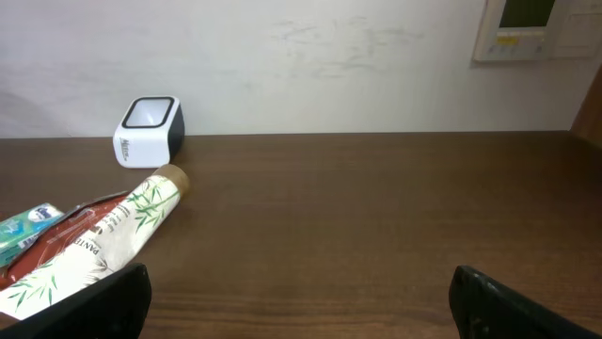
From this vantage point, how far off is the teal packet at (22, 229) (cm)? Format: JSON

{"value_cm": 33.6}

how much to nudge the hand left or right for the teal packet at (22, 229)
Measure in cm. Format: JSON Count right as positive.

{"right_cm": -30.8}

